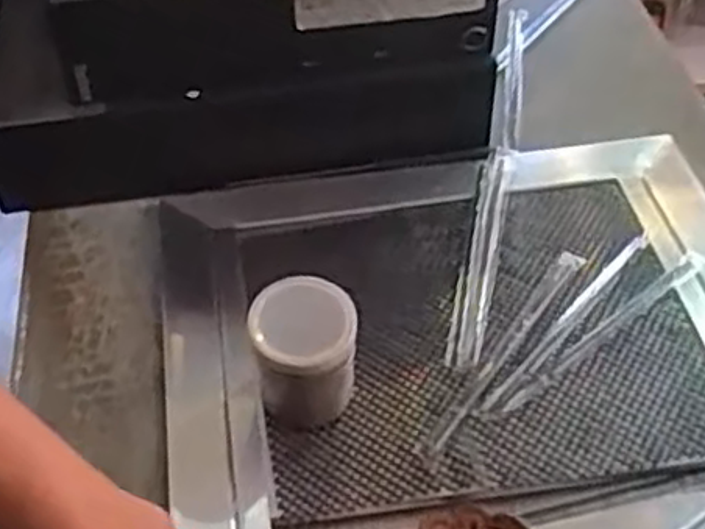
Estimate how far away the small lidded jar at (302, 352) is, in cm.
63.9
